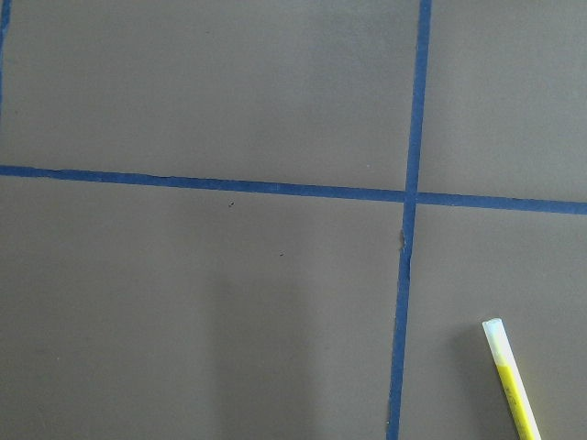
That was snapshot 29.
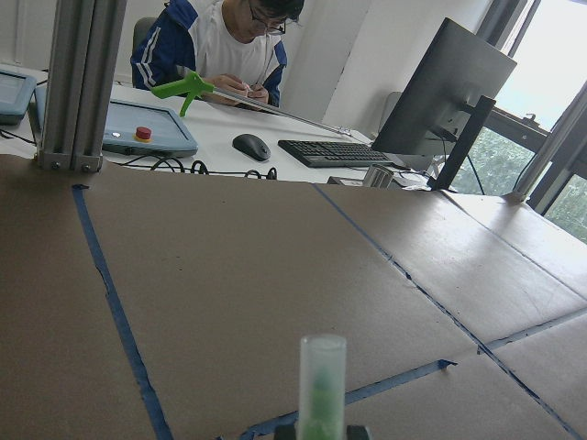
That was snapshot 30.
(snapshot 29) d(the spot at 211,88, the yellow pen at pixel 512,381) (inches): 14.4
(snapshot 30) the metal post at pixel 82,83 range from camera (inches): 18.2
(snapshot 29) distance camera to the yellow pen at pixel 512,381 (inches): 13.8
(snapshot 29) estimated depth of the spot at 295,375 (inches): 14.9
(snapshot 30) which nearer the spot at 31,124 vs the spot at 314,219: spot at 314,219
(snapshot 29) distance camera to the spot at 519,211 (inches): 14.3
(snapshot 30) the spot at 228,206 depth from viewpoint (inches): 23.4
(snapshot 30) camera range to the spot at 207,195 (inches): 23.6
